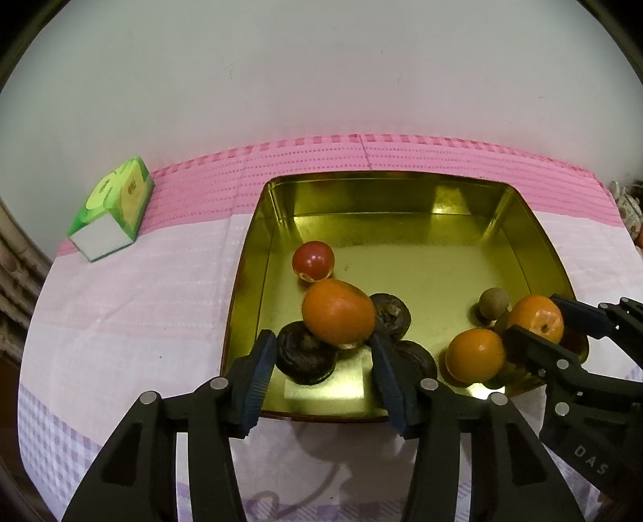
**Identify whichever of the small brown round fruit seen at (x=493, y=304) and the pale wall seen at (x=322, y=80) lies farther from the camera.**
It's the pale wall.

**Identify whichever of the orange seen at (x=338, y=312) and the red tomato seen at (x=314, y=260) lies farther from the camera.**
It's the red tomato.

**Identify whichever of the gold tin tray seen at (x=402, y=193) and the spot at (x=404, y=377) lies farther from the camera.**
It's the gold tin tray seen at (x=402, y=193).

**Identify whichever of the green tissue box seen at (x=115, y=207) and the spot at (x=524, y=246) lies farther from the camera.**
It's the green tissue box seen at (x=115, y=207).

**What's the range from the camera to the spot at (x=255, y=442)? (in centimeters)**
Somewhere near 12.8 cm.

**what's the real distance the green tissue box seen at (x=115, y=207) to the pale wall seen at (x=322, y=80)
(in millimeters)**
Just about 307 mm.

